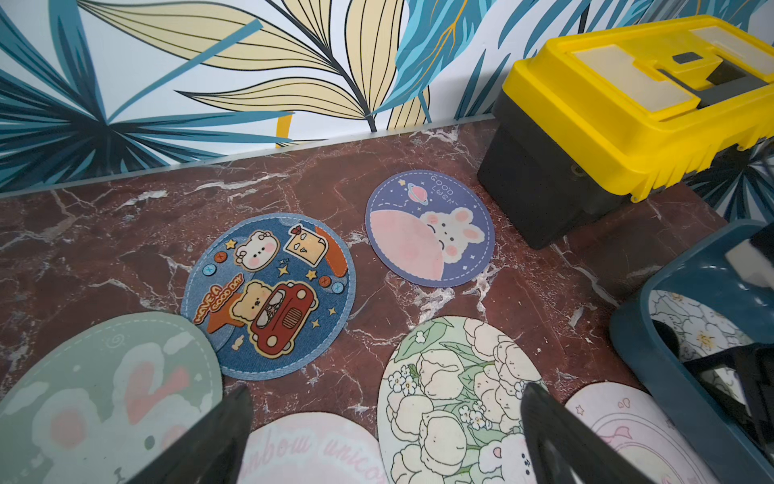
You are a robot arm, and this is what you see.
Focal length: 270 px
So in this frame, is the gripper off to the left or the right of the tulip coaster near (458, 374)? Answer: Left.
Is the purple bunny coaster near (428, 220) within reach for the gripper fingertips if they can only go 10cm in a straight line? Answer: No.
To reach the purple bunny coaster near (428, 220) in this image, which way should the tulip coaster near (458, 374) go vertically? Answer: Up.
